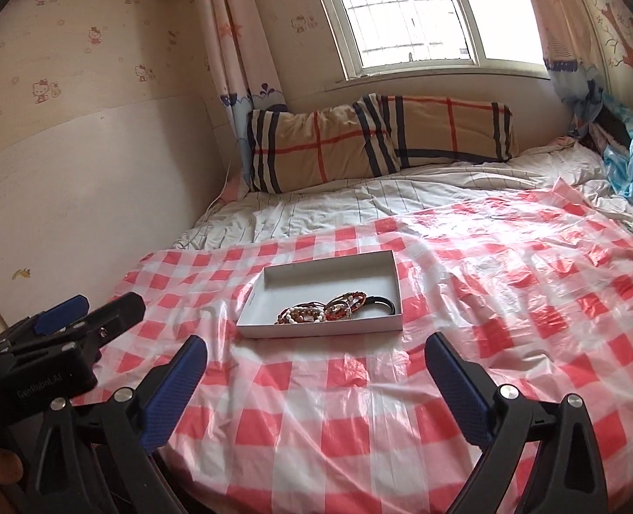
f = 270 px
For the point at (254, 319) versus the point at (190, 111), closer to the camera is the point at (254, 319).
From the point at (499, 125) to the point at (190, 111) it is 1452 mm.
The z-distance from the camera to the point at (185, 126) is 1100 mm.
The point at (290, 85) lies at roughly 1098 mm from the camera.
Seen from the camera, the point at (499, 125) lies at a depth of 840 mm.
